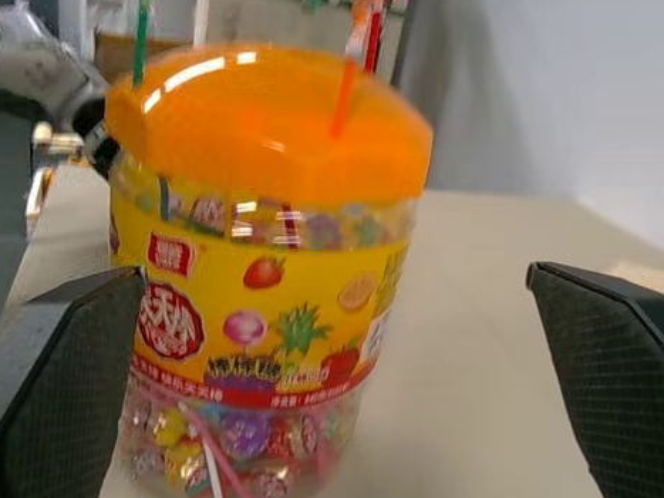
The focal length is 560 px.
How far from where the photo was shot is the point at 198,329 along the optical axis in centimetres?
21.3

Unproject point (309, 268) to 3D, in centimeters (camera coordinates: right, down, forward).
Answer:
(-0.8, 0.7, 20.4)

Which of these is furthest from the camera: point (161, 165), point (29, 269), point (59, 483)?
point (29, 269)

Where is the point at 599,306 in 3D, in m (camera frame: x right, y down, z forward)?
(0.039, 0.008, 0.082)

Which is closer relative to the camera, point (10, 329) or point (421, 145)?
point (10, 329)

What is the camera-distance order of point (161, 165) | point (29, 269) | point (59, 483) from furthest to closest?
point (29, 269) > point (161, 165) > point (59, 483)

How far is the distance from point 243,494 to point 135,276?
19.5cm

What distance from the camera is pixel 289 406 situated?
0.774ft

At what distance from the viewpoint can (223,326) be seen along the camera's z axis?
21.1 centimetres

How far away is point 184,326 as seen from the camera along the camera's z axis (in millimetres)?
214

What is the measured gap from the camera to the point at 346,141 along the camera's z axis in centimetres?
20.4

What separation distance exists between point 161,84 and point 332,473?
21.1 centimetres

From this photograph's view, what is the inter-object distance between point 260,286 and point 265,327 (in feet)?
0.060

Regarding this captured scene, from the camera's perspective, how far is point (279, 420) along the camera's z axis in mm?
248

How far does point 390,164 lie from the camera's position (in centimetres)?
21.6

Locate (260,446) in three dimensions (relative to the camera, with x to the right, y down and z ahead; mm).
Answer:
(-32, 88, 250)

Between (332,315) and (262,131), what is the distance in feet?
0.247

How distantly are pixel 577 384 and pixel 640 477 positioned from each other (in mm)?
18

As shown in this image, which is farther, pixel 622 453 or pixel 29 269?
pixel 29 269

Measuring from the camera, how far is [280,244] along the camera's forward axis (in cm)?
19.9

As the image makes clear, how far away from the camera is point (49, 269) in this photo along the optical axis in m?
0.433

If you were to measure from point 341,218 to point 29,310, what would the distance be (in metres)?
0.143
